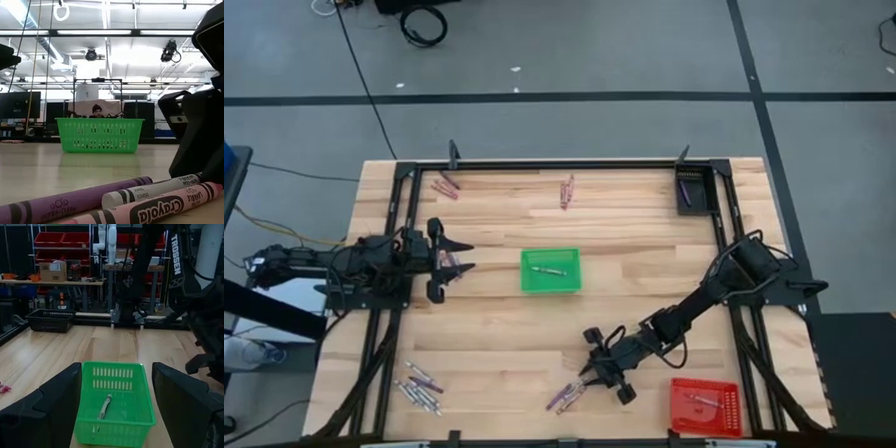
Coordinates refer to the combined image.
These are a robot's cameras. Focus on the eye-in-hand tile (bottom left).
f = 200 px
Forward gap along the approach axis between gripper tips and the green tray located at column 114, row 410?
18.4 cm.
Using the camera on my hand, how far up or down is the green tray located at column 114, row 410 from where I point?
Down 17.8 cm.
